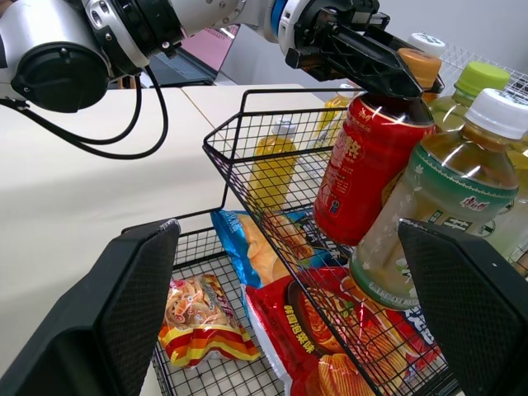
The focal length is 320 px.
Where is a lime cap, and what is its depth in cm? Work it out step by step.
Position in the image: (479, 76)
Opposite edges: (464, 71), (501, 89)
Size in the image = √((501 − 464)² + (89 − 71)²) = 41 px
Physical size ≈ 2.5 cm
Distance from the camera = focal length × physical size ÷ size in the image = 320 × 2.5 ÷ 41 = 19.5 cm
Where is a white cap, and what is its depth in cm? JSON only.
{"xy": [499, 111], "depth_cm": 15.1}
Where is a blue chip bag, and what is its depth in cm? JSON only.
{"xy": [256, 260], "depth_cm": 34.1}
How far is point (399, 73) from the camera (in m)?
0.19
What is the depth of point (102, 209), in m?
0.44
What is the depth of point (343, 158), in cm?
23.1
